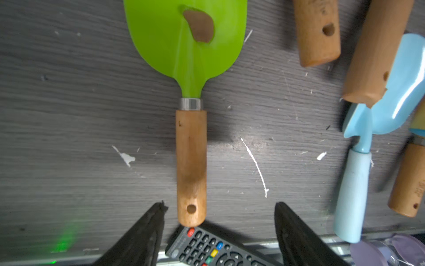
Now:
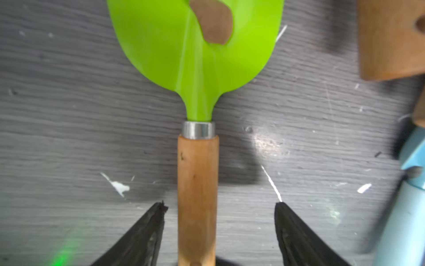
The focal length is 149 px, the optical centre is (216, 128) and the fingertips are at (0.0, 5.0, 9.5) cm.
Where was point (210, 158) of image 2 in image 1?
[200, 124]
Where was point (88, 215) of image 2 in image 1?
[99, 184]
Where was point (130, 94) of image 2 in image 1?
[138, 80]
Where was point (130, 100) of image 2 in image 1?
[138, 85]
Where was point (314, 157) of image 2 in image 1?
[281, 130]
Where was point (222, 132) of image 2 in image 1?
[209, 110]
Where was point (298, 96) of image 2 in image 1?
[265, 82]
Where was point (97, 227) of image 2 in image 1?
[106, 196]
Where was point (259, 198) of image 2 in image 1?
[241, 166]
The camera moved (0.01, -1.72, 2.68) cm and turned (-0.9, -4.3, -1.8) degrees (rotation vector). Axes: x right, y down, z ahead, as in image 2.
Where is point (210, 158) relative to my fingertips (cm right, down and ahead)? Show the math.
Match in image 1: (200, 124)
Lens distortion: small
Without the rotation = (200, 124) rotated by (0.9, 4.3, 1.8) degrees = (211, 121)
Disparity in y = 121 − 158 = -37 px
Pixels from centre = 121 − 128 = -7 px
Depth = (focal length × move down − pixels from centre × move ahead) ÷ disparity = (149 × (-1.72) − (-7) × 2.68) ÷ (-37) = (-256.28 − (-18.76)) ÷ (-37) = -237.52 ÷ (-37) = 6.4 cm
Right of the camera = (x − centre x) × depth ÷ focal length = (210 − 216) × 6.4 ÷ 149 = -0.3 cm
Down from the camera = (y − centre y) × depth ÷ focal length = (158 − 128) × 6.4 ÷ 149 = 1.3 cm
Offset = (right, down, depth) − fingertips = (-0.3, 1.3, 6.4) − (0.0, 5.0, 9.5) = (-0.3, -3.7, -3.1) cm
If I closed now, would that point be between the fingertips? no
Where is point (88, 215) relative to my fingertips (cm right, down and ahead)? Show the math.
Match in image 1: (99, 184)
Lens distortion: small
Without the rotation = (99, 184) rotated by (0.9, 4.3, 1.8) degrees = (115, 175)
Disparity in y = 175 − 215 = -40 px
Pixels from centre = 175 − 128 = 47 px
Depth = (focal length × move down − pixels from centre × move ahead) ÷ disparity = (149 × (-1.72) − 47 × 2.68) ÷ (-40) = (-256.28 − 125.96) ÷ (-40) = -382.24 ÷ (-40) = 9.6 cm
Right of the camera ≈ -8.3 cm
Down from the camera ≈ 5.3 cm
Offset = (right, down, depth) − fingertips = (-8.3, 5.3, 9.6) − (0.0, 5.0, 9.5) = (-8.3, 0.3, 0.1) cm
If I closed now, would that point be between the fingertips? no
